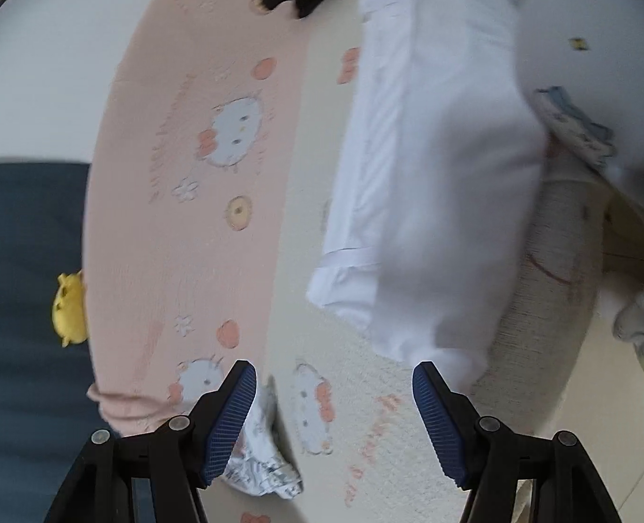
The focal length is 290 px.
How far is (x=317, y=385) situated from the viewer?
0.316 metres

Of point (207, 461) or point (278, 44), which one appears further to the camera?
point (278, 44)

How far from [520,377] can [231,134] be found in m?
0.625

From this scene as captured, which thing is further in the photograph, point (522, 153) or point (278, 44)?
point (278, 44)

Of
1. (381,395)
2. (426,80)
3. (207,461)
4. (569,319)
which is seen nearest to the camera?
(207,461)

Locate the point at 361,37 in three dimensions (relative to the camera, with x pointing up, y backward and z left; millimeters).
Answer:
(274, -272, -43)

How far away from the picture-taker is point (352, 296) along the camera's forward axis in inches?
10.07

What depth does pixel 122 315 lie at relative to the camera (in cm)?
56.9

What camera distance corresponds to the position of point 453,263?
0.159 meters

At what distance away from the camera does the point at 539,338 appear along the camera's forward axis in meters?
0.121

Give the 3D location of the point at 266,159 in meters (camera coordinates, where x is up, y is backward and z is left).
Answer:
(0.188, -0.503, 0.101)

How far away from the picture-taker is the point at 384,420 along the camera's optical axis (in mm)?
216

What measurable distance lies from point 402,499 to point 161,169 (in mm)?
700

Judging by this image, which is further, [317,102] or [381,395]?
[317,102]

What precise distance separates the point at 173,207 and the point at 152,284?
181 mm

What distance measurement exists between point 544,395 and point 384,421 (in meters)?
0.142

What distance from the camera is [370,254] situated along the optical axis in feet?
0.791

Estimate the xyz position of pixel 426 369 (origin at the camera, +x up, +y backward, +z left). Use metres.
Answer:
(-0.040, -0.099, -0.039)

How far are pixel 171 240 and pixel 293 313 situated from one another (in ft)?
1.209

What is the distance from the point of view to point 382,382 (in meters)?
0.224

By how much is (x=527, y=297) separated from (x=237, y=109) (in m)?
0.632

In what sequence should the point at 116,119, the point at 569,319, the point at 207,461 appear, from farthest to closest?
the point at 116,119 > the point at 569,319 > the point at 207,461

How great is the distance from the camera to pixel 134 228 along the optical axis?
0.554m
